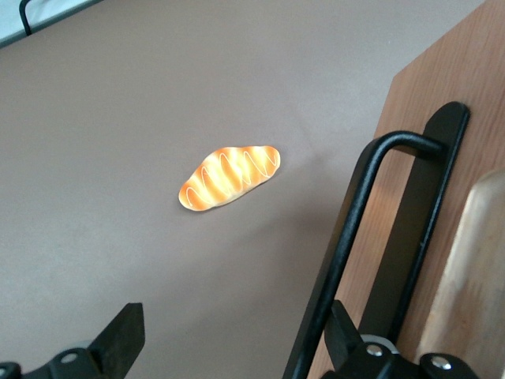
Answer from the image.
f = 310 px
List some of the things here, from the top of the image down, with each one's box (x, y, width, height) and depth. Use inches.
wooden tray: [309, 0, 196, 378]; 6.5 in
toy bread loaf: [178, 146, 102, 65]; 14.3 in

